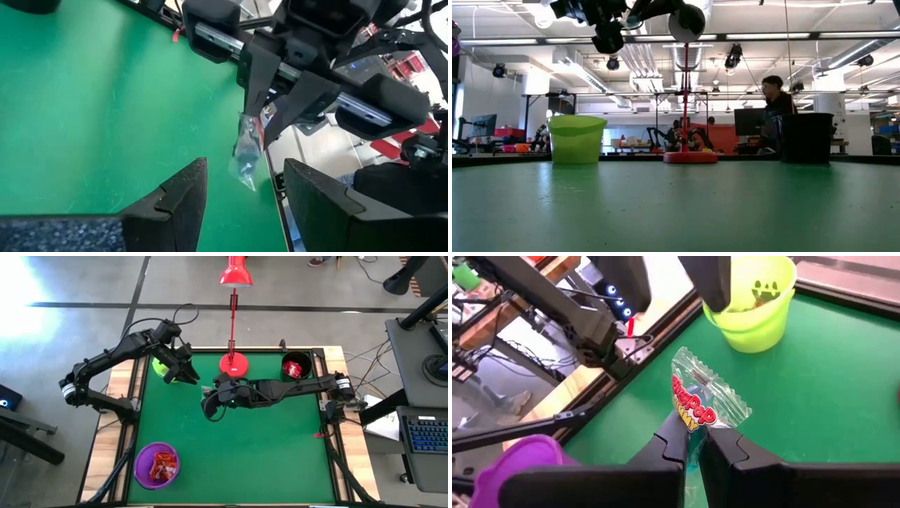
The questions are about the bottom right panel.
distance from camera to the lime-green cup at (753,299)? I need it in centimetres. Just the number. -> 44.9
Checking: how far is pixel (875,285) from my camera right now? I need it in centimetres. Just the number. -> 132.6
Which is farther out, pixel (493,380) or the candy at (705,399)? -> pixel (493,380)
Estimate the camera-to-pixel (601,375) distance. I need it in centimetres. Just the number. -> 54.4
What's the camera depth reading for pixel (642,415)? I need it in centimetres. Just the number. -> 45.4
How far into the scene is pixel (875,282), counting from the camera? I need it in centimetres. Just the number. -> 133.4
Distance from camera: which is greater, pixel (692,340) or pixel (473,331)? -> pixel (473,331)
